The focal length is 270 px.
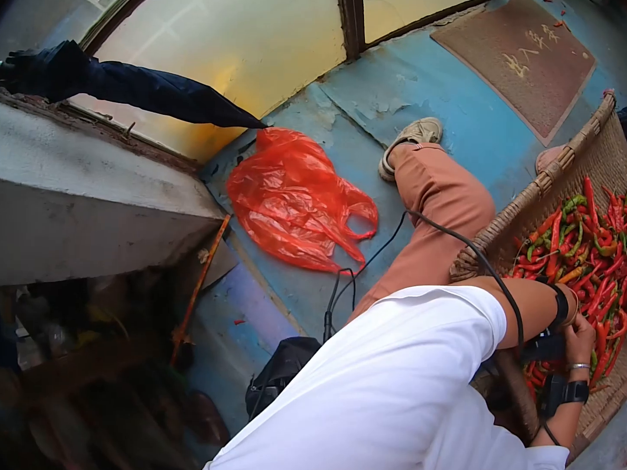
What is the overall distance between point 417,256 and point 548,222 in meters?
0.250

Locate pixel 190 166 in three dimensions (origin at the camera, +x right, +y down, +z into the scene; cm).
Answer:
(-37.8, -20.6, 73.1)

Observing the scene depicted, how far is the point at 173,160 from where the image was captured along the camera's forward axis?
0.653 m

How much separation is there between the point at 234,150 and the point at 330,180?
1.110 ft

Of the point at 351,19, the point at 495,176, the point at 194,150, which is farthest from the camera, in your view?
the point at 194,150

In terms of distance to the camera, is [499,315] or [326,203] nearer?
[499,315]

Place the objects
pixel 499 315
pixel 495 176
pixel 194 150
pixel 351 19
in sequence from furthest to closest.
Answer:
pixel 194 150 > pixel 495 176 > pixel 351 19 > pixel 499 315

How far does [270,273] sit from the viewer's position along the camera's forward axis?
763 millimetres

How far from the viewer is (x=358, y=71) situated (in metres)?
0.720

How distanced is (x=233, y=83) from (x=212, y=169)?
300 millimetres

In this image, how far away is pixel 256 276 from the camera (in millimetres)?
775

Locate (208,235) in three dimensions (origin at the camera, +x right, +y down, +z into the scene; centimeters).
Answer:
(-31.8, 0.2, 76.6)

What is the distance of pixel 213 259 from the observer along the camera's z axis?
760mm

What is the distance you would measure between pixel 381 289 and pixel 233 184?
0.539 m

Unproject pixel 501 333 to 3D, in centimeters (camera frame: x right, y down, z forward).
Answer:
(16.3, 8.8, 18.1)

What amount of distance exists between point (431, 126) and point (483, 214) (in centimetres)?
46.7

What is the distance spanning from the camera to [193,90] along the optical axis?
438 mm

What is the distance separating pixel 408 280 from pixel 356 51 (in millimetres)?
726

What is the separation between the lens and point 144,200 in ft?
1.494

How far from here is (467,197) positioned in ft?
0.960

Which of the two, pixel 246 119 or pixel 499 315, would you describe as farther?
pixel 246 119

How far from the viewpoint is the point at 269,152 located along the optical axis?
0.726 meters
